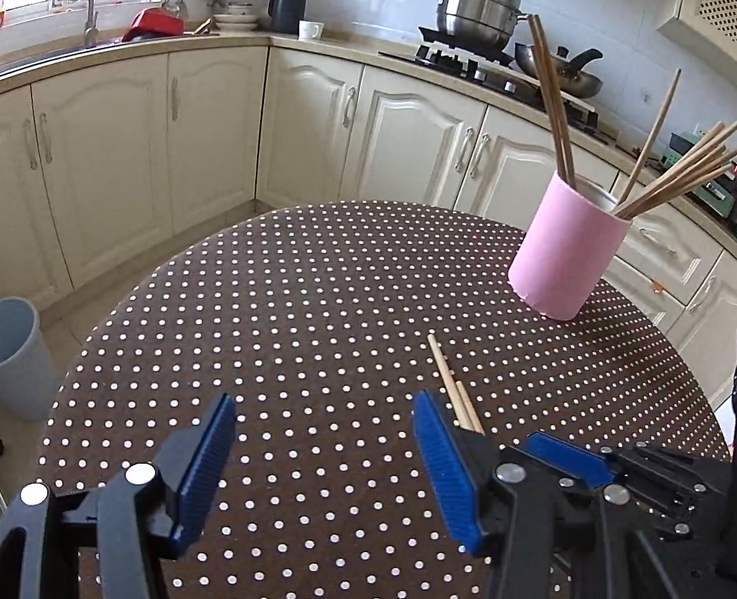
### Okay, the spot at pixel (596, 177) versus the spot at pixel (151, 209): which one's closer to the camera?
spot at pixel (596, 177)

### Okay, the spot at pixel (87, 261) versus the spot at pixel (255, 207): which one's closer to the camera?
spot at pixel (87, 261)

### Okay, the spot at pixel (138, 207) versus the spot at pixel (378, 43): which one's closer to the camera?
spot at pixel (138, 207)

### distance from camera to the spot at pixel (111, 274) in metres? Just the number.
1.060

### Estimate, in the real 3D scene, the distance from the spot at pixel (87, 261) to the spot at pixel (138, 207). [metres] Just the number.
0.241

